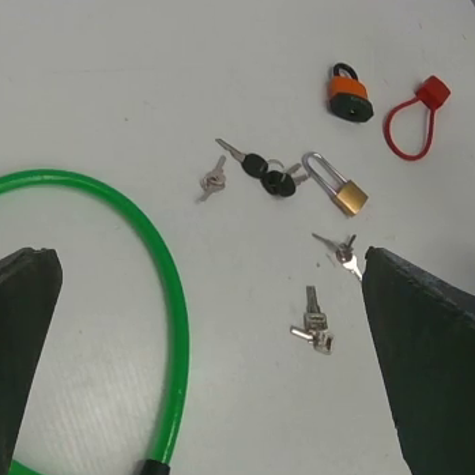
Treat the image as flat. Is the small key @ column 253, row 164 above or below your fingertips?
above
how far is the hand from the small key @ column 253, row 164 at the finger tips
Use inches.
13.4
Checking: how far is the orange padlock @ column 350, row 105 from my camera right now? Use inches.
21.9
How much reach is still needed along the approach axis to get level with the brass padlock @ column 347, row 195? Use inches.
9.7
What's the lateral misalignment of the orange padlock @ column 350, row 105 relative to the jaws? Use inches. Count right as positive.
5.8
